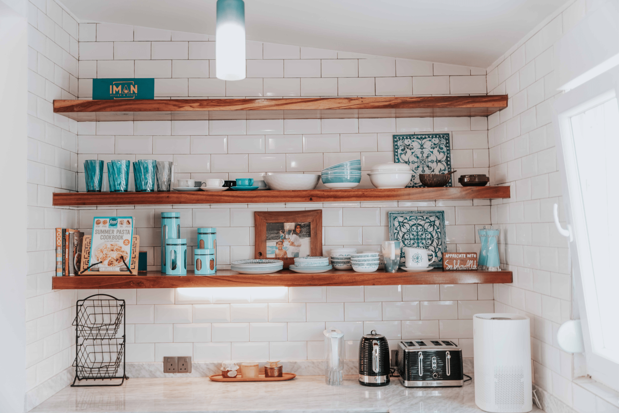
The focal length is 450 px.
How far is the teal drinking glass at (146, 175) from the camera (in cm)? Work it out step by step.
Edges: (147, 159), (147, 191)
True span ≈ 16.9 cm
Apparent span = 191 - 159 = 32 px
Distance = focal length · true span / apparent span = 450 · 16.9 / 32 = 237.7 cm
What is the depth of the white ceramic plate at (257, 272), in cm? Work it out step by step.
Edges: (231, 270), (282, 268)
True span ≈ 26.5 cm
Apparent span = √((282 - 231)² + (270 - 268)²) = 51 px
Distance = focal length · true span / apparent span = 450 · 26.5 / 51 = 233.8 cm
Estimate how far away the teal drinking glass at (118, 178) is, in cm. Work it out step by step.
Edges: (118, 159), (118, 192)
True span ≈ 17.1 cm
Apparent span = 192 - 159 = 33 px
Distance = focal length · true span / apparent span = 450 · 17.1 / 33 = 233.2 cm
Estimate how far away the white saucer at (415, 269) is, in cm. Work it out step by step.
Edges: (400, 268), (433, 268)
True span ≈ 17.6 cm
Apparent span = 433 - 400 = 33 px
Distance = focal length · true span / apparent span = 450 · 17.6 / 33 = 240.0 cm
